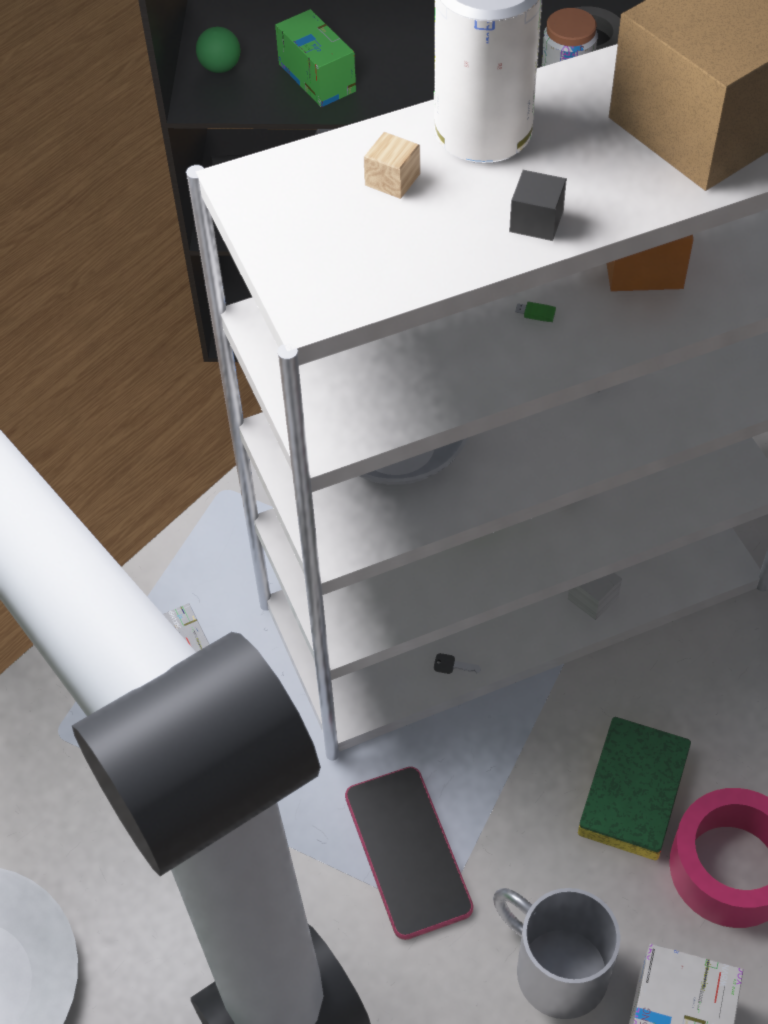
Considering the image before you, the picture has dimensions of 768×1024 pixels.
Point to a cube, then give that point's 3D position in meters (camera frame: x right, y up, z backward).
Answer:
(392, 165), at (0.005, 0.223, -0.990)

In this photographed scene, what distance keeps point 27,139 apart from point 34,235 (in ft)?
0.888

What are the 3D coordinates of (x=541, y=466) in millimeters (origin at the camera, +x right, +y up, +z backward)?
(125, 36, -1219)

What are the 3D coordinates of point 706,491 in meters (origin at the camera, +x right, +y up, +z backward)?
(0.286, 0.018, -1.367)

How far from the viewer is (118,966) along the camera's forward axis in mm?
1289

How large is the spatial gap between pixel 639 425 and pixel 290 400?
37.9 centimetres

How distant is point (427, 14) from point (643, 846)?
152.9 cm

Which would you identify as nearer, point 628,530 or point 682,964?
point 682,964

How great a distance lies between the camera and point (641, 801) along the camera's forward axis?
4.386 feet

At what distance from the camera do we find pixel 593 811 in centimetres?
133.3

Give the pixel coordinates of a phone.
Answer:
[408,853]

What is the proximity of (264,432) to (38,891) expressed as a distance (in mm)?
436

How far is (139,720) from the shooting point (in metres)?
0.792

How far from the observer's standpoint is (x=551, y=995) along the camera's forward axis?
121.6 cm

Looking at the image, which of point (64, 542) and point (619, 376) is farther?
point (619, 376)

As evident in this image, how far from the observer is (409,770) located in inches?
54.17

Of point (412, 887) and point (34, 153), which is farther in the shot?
point (34, 153)

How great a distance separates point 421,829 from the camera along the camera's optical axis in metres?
1.344

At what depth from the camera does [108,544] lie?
2.502 m
